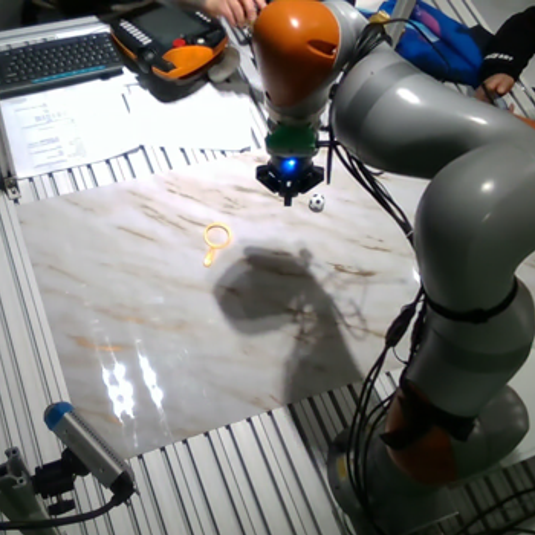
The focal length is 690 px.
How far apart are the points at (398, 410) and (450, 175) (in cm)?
36.2
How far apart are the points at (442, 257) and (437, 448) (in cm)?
31.1
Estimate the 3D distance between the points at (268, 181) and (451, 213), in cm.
56.9
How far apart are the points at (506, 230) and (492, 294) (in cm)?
9.0
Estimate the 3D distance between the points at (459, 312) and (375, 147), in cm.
22.9
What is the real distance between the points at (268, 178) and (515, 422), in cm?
58.8
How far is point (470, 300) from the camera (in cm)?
80.5
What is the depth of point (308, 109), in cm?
108.0
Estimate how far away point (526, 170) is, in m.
0.751
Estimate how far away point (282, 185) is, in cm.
128.7
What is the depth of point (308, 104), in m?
1.070
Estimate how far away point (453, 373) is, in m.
0.899
